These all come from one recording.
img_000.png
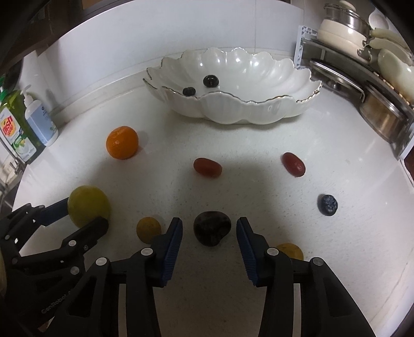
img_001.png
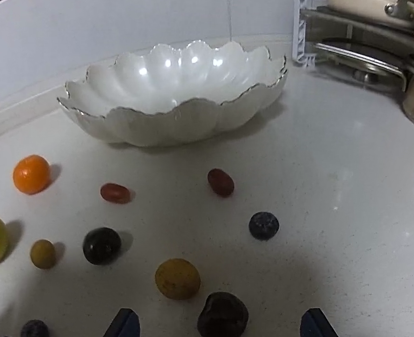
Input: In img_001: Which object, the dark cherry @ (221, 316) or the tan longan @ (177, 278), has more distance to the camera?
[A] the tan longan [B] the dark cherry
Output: [A] the tan longan
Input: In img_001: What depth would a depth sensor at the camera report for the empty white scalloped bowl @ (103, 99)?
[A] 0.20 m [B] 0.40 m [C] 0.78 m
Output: [B] 0.40 m
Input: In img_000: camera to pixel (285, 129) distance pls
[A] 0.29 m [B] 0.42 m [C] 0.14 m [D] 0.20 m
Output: [D] 0.20 m
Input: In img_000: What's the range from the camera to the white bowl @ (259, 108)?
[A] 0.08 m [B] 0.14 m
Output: [B] 0.14 m
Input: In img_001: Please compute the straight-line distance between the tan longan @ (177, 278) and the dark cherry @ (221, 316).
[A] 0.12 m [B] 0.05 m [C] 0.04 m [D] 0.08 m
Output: [C] 0.04 m
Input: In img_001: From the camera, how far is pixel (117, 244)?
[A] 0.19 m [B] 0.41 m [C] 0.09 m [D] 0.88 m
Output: [A] 0.19 m
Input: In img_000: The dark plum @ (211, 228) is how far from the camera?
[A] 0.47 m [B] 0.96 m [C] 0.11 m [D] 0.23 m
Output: [C] 0.11 m
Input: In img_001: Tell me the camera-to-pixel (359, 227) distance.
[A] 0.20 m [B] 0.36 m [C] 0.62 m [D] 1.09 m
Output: [A] 0.20 m
